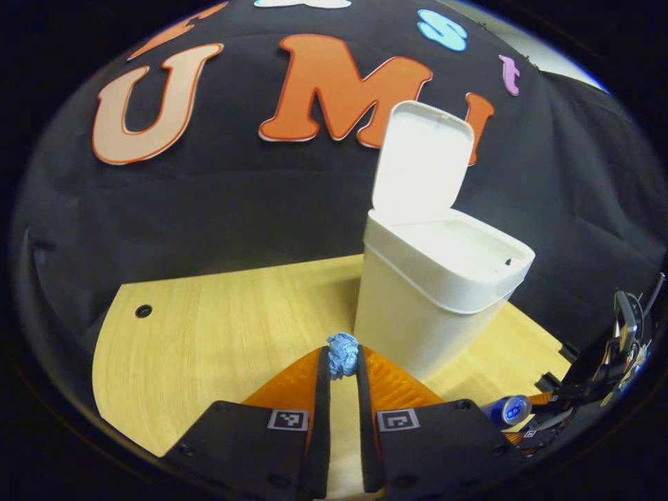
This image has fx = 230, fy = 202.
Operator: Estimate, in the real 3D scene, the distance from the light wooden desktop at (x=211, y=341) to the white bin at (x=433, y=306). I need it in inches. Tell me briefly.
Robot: 15.5 in
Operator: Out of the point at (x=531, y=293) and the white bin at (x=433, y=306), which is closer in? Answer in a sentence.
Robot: That would be the white bin at (x=433, y=306).
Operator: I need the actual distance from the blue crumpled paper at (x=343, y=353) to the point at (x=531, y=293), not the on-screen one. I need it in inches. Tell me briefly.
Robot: Around 33.3 in, point to point.
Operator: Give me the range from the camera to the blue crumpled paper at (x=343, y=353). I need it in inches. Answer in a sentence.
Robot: The blue crumpled paper at (x=343, y=353) sits about 4.9 in away.
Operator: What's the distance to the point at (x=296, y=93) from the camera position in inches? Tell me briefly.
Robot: 12.7 in, roughly.
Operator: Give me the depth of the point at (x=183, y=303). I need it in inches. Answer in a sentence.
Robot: It's roughly 16.9 in from the lens.
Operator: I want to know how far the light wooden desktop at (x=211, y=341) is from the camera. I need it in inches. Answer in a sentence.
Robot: I'd say 13.8 in.
